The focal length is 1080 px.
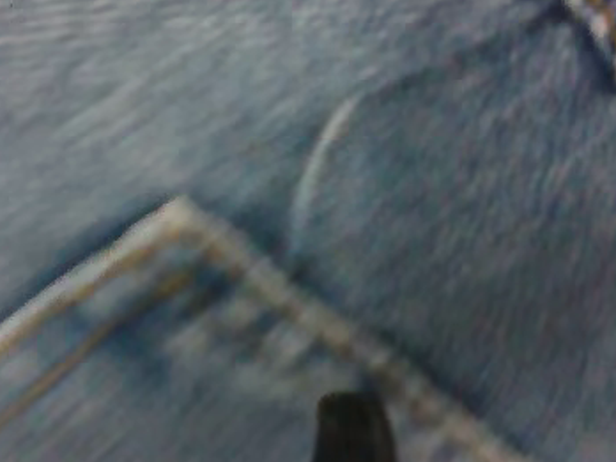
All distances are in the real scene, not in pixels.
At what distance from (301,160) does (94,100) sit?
0.026 m

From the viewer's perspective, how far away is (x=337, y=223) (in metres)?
0.131

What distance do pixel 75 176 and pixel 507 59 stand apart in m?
0.053

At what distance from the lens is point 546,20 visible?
0.127 m

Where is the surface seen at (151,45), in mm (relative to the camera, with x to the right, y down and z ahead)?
(-18, -22, 125)

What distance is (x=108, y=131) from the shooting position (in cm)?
12.8

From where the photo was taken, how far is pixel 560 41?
5.03 inches

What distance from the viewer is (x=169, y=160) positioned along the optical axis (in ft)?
0.424

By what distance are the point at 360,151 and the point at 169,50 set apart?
2.5 cm

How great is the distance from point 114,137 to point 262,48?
21mm

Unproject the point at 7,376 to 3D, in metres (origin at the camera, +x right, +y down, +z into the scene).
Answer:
(-0.040, 0.019, 0.142)

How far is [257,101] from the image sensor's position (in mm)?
127

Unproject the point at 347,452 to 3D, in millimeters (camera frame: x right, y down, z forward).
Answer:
(4, 22, 109)

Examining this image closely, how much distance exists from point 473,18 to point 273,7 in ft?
0.076

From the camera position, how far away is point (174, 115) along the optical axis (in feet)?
0.418

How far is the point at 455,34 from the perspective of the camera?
127mm

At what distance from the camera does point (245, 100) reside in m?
0.127
